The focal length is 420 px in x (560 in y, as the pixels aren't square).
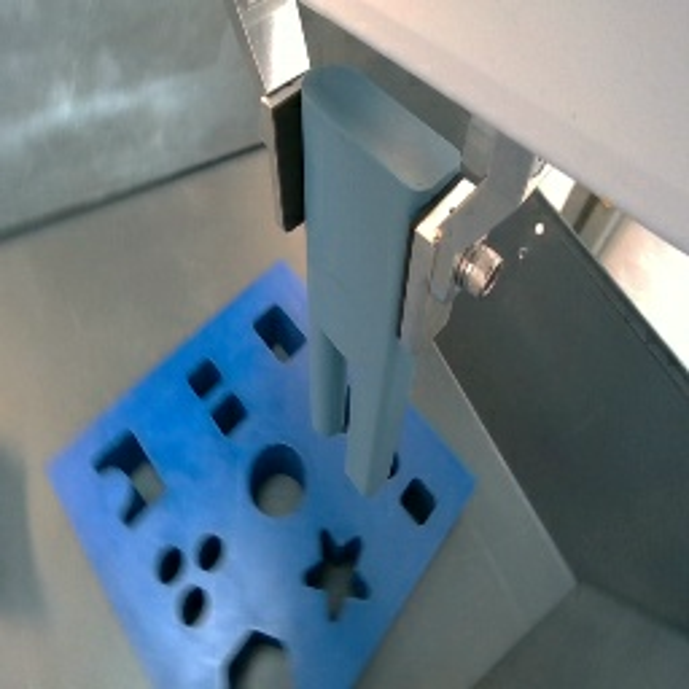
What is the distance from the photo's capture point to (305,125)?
0.132 m

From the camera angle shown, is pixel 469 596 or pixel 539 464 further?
pixel 539 464

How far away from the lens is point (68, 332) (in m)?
0.406

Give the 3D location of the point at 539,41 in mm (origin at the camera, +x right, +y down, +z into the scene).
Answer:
(31, -35, 63)

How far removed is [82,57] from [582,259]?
0.517 meters

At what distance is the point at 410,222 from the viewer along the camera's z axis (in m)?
0.114

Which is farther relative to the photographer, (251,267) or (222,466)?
(251,267)

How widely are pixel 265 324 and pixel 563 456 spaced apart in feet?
0.872

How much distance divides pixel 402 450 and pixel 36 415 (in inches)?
12.60

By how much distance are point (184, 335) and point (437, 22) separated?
0.381 metres

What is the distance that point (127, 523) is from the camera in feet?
0.971

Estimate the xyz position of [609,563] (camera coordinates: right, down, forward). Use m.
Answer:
(0.208, 0.126, 0.317)

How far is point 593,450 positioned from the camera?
0.315 metres

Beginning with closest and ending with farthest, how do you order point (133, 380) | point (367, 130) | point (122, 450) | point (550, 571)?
point (367, 130), point (122, 450), point (550, 571), point (133, 380)

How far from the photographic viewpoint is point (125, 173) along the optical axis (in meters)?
0.482

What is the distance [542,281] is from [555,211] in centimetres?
4.1

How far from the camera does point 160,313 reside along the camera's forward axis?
0.423m

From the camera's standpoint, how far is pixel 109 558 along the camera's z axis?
0.915 ft

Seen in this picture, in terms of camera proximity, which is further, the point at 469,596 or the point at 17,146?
the point at 17,146

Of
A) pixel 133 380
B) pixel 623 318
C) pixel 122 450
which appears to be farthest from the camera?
pixel 133 380

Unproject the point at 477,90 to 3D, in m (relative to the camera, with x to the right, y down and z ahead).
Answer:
(0.025, -0.034, 0.073)

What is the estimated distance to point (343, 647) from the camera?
0.268 meters

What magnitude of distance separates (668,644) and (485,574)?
0.118 m
